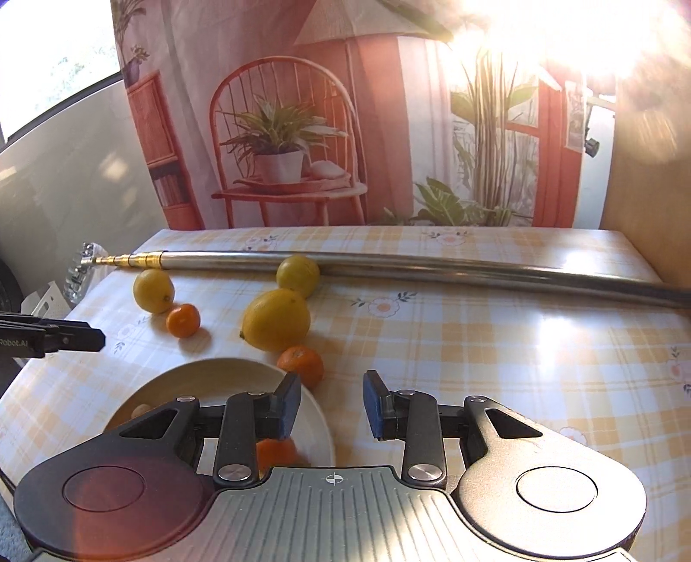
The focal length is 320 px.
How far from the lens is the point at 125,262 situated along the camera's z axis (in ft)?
1.655

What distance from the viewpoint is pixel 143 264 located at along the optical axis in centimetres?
48.5

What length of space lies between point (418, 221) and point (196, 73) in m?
0.706

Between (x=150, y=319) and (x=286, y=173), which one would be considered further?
(x=286, y=173)

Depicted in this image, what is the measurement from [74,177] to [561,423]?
5.164 feet

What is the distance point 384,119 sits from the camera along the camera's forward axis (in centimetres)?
61.0

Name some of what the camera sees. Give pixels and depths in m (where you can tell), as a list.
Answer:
- brown kiwi [140,410]
- cream bowl [194,380]: 0.259 m
- mandarin [276,451]
- yellow-green round fruit [298,273]: 0.335 m
- long metal pole [432,264]: 0.328 m

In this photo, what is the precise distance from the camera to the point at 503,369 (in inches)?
9.34

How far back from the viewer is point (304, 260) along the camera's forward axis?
341 millimetres

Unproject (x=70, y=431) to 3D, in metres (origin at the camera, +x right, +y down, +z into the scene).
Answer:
(-0.278, 0.138, 0.240)

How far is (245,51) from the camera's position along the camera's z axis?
57.8 cm

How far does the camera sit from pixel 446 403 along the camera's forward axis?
22.7 centimetres

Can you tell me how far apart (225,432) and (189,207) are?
102.9 cm

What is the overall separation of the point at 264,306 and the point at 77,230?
1.350 m

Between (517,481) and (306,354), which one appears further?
(306,354)

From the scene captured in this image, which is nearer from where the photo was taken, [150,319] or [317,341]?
[317,341]

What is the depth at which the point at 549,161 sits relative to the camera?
51.1cm

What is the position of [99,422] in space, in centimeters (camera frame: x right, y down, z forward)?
(-23.4, 12.2, 25.0)
